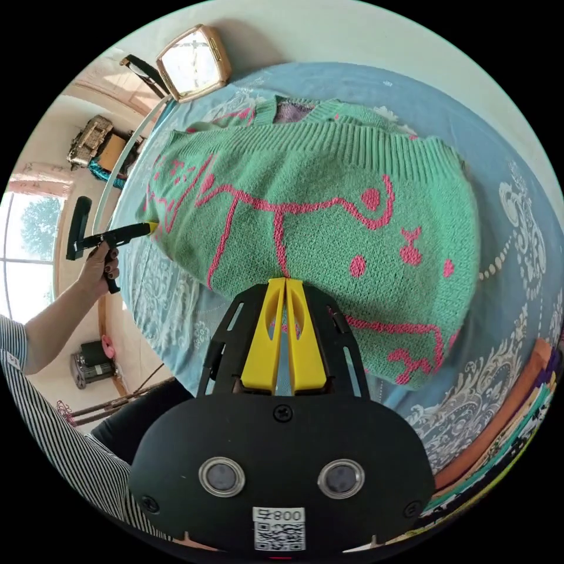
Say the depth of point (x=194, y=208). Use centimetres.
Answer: 19.5
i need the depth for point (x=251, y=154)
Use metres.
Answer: 0.175
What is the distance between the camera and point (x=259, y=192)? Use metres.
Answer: 0.164
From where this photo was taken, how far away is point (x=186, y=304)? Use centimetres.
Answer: 25.8
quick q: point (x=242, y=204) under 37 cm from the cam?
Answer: yes
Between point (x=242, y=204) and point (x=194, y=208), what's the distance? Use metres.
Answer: 0.085
